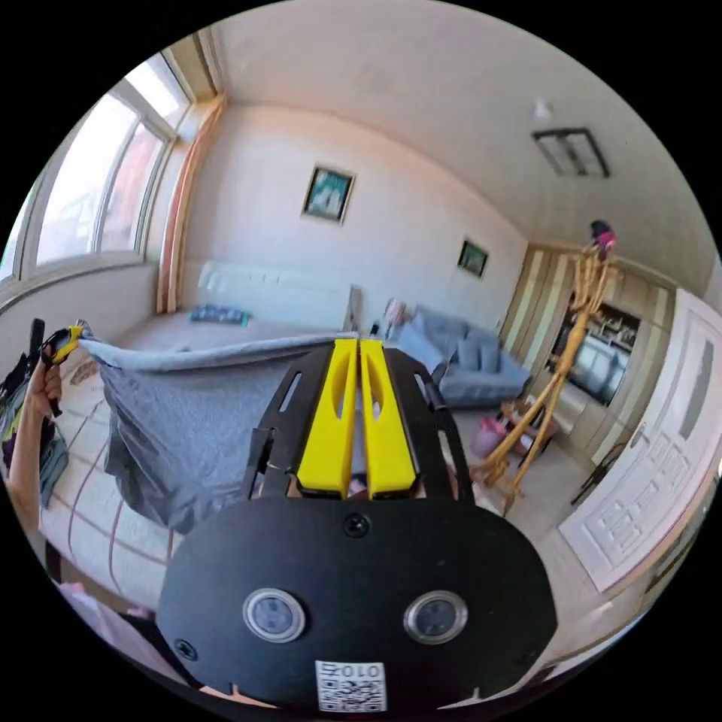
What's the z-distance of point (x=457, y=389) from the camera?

194.2 centimeters

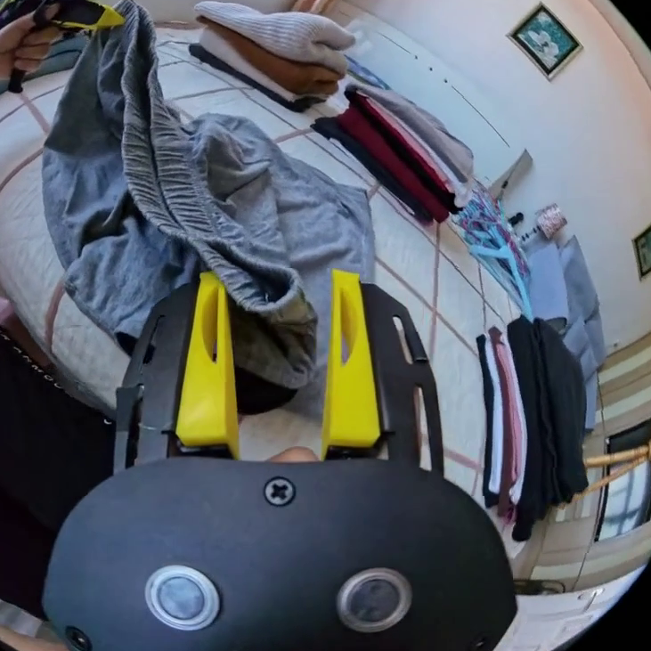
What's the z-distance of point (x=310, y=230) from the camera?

25.7 centimeters

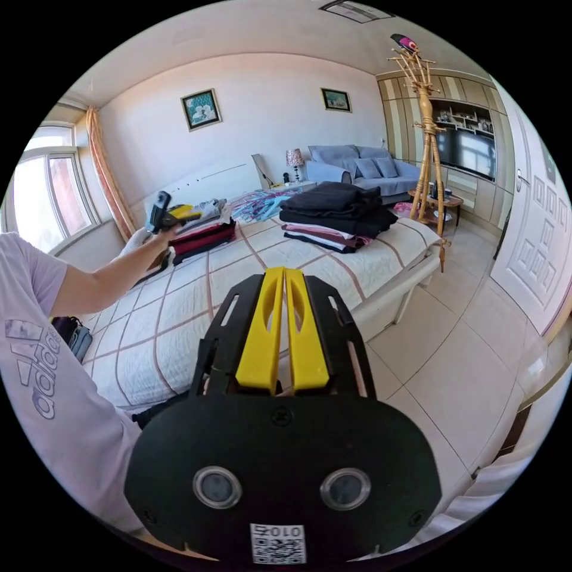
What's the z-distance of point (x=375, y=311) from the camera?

43.1 centimeters

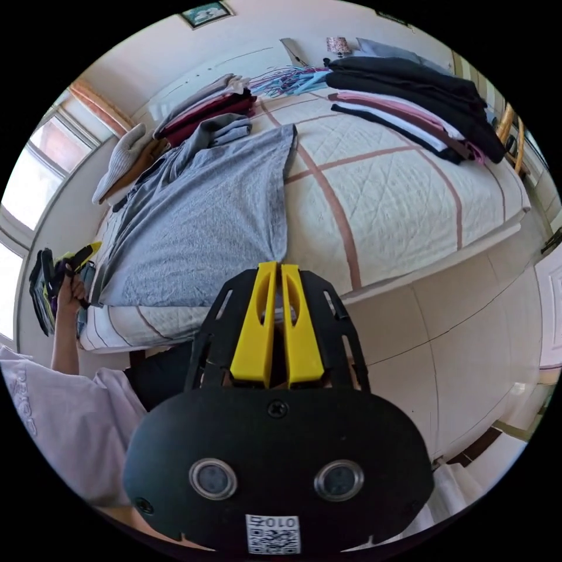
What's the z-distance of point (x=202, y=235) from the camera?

19.3 centimeters

